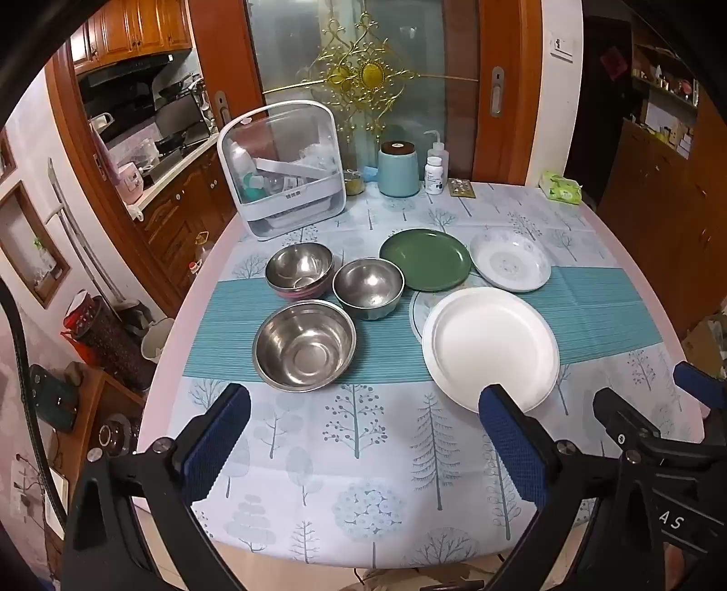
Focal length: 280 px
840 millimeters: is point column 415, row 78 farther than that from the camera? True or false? False
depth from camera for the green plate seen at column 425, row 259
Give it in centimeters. Around 52.0 centimeters.
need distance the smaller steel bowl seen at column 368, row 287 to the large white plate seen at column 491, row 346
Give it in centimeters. That's roughly 21.9 centimeters.
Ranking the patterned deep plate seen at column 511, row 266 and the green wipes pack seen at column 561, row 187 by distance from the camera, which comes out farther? That would be the green wipes pack.
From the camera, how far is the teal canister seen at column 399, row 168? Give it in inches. It's 24.7 inches away.
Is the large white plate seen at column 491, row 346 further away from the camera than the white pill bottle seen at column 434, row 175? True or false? False
